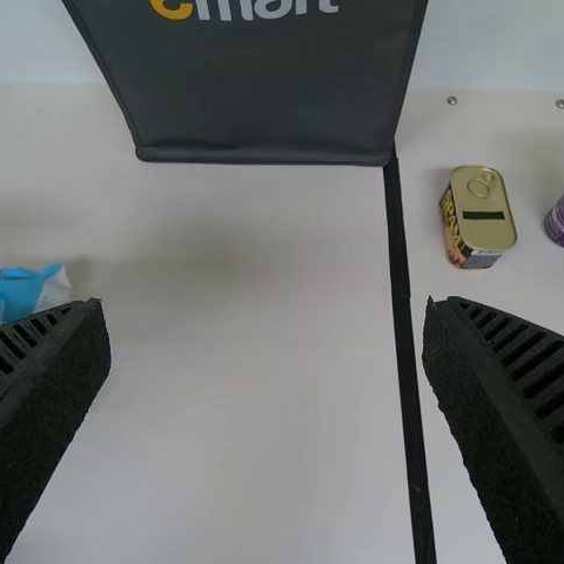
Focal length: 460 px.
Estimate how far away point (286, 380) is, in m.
0.438
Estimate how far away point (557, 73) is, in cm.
58.1
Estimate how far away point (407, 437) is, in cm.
41.7
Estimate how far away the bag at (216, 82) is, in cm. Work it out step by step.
True size ≈ 29.2 cm
Endpoints: (108, 82), (407, 82)
Apparent size = 407 - 108 = 299 px
Distance from the camera = focal length * true size / apparent size = 460 * 29.2 / 299 = 44.9 cm
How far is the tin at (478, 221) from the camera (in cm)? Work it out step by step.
True size ≈ 10.9 cm
Endpoints: (470, 166), (485, 267)
Apparent size = sqrt((485 - 470)^2 + (267 - 166)^2) = 102 px
Distance from the camera = focal length * true size / apparent size = 460 * 10.9 / 102 = 49.2 cm
